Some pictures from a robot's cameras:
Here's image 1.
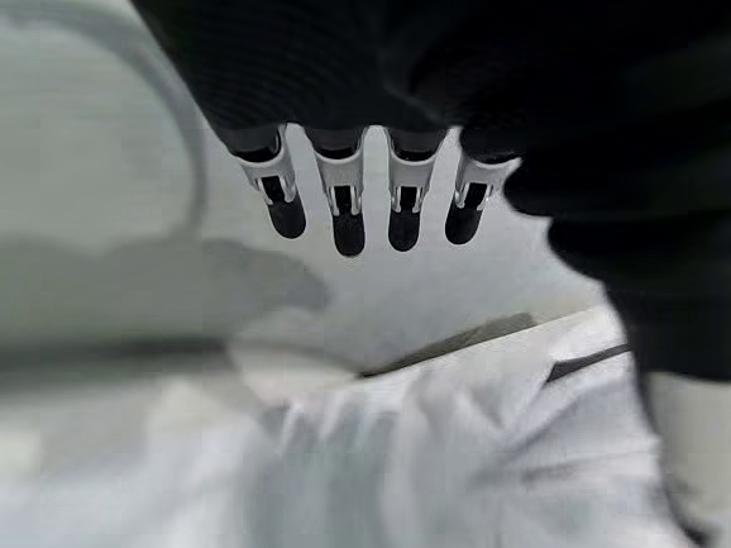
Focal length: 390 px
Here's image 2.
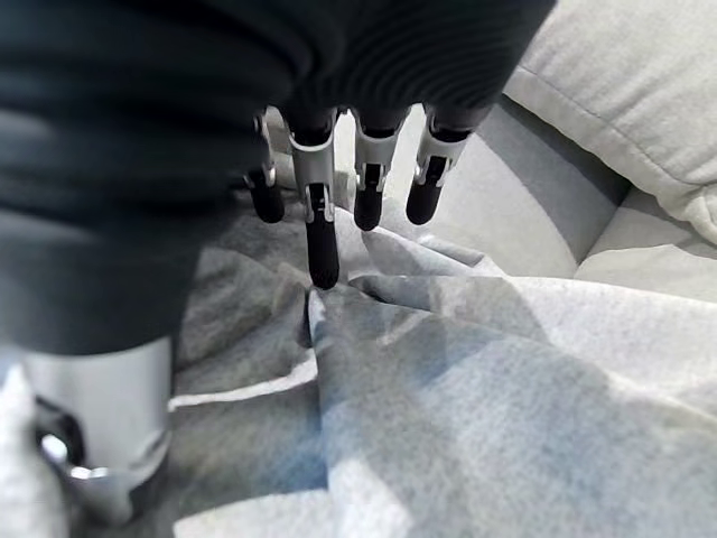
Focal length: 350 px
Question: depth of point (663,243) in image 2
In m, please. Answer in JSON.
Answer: {"estimate_m": 0.315}

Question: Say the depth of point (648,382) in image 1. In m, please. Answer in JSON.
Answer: {"estimate_m": 0.081}

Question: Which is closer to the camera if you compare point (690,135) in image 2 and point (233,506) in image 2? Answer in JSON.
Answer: {"estimate": "point (233,506) in image 2"}

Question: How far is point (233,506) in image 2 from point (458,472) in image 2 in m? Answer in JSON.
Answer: {"estimate_m": 0.062}

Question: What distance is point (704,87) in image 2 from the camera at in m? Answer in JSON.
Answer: {"estimate_m": 0.255}

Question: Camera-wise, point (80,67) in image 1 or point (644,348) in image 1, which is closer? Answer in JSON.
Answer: {"estimate": "point (644,348) in image 1"}

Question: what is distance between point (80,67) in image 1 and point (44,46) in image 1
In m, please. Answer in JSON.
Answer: {"estimate_m": 0.011}

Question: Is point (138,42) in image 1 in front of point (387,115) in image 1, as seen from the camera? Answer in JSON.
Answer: {"estimate": false}

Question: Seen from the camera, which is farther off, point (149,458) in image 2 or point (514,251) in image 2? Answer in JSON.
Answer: {"estimate": "point (514,251) in image 2"}

